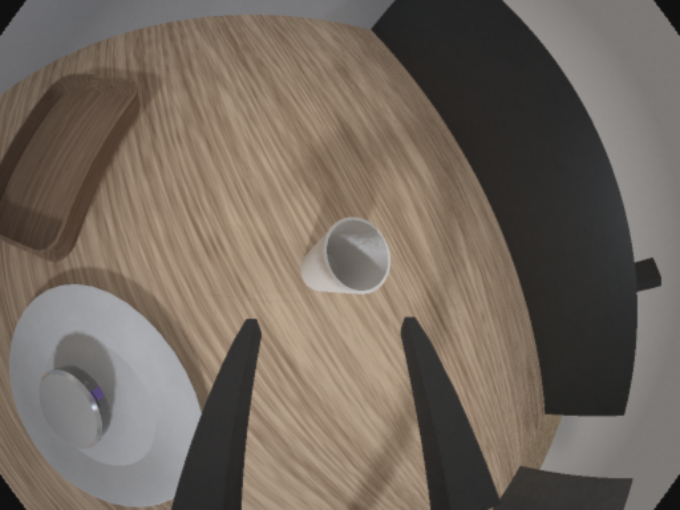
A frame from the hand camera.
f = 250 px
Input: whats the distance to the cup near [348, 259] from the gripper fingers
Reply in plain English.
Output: The gap is 0.170m.
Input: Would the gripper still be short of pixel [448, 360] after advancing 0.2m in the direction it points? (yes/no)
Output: No.
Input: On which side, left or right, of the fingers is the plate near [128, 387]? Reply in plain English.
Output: That's left.
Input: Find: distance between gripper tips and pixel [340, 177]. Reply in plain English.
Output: I estimate 0.272m.
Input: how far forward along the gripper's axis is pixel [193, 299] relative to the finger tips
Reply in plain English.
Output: Roughly 0.079m ahead of the tips.
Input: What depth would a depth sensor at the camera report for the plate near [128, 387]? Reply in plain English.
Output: Around 0.166m.
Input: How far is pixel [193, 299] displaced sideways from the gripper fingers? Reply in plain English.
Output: 0.145m left, roughly.
